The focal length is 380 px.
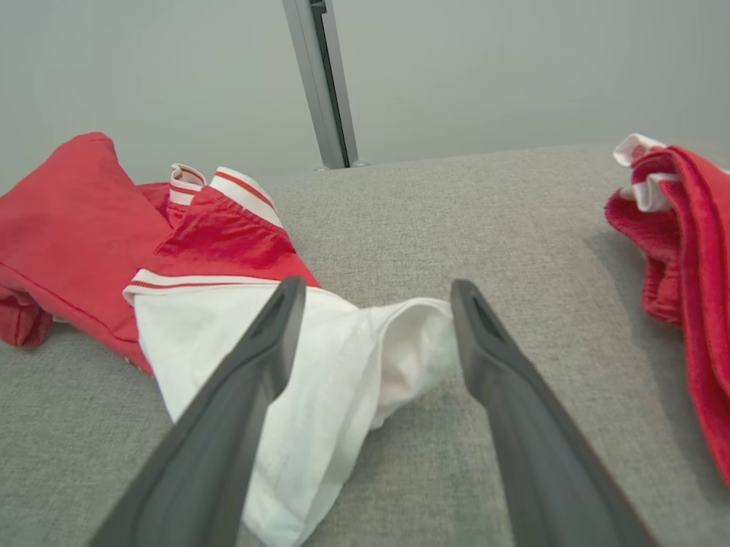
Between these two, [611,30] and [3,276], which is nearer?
[3,276]

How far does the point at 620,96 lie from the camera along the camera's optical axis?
0.539 m

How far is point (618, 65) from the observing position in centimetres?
51.5

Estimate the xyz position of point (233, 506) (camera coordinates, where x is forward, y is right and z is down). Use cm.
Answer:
(6.3, -2.2, 3.9)

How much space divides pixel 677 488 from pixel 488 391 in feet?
0.312

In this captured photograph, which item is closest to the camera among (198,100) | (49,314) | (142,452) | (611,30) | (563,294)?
(142,452)

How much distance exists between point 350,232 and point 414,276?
0.067 meters

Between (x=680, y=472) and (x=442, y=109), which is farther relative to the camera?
(x=442, y=109)

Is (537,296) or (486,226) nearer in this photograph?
(537,296)

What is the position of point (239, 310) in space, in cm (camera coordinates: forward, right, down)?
(15.7, -5.2, 1.5)

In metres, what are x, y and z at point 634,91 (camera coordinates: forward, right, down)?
(0.532, 0.405, -0.275)

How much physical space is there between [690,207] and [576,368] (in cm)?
7.5

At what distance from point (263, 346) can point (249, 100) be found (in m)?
0.616

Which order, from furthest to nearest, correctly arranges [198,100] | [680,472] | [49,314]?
[198,100] → [49,314] → [680,472]

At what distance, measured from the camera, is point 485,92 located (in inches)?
22.15

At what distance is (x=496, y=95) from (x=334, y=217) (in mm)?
435

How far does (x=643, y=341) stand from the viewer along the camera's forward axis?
15.4 cm

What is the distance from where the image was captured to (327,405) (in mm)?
117

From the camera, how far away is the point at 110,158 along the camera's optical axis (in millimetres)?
260

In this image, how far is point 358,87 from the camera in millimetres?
581

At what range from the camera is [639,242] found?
0.168 metres

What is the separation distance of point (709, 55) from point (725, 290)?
0.616 m

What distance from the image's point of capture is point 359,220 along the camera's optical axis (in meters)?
0.265
